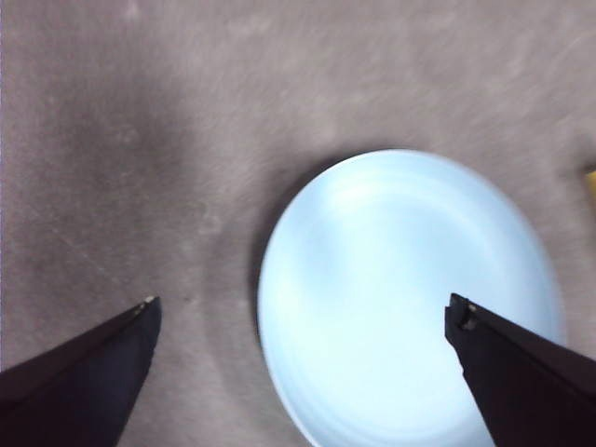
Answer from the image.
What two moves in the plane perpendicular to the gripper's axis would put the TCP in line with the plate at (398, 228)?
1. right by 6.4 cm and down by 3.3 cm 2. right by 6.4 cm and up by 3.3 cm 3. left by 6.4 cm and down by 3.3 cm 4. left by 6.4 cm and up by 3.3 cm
1.
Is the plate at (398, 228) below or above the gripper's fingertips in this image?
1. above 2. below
1.
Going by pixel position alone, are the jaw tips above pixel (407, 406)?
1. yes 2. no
1.
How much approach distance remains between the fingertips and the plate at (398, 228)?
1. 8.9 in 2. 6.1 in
2.
